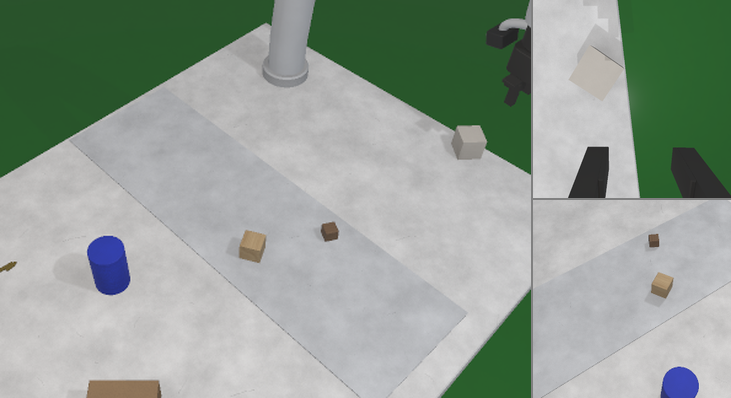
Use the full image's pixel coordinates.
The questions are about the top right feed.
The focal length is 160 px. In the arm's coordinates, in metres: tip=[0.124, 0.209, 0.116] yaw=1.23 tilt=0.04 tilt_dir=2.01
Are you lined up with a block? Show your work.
Block: pixel (596, 73)
Spot straight below the gripper: (627, 100)
Error right in the picture ≈ -0.035 m
Error up in the picture ≈ 0.039 m
Picture right, in the arm's axes = (cos(yaw), sin(yaw)) = (cos(1.23), sin(1.23)) = (0.334, 0.942)
Picture up, in the arm's axes = (-sin(yaw), cos(yaw)) = (-0.942, 0.334)
Move = error right · picture right + error up · picture up = -0.035 · (0.334, 0.942) + 0.039 · (-0.942, 0.334) = (-0.048, -0.020) m
Target = tip + move = (0.124, 0.209) + (-0.048, -0.020) = (0.076, 0.189) m
Distance to move = √((-0.048)² + (-0.020)²) = 0.052 m
Lined up (within 0.02 m)? 0.052 ≥ 0.02, so no
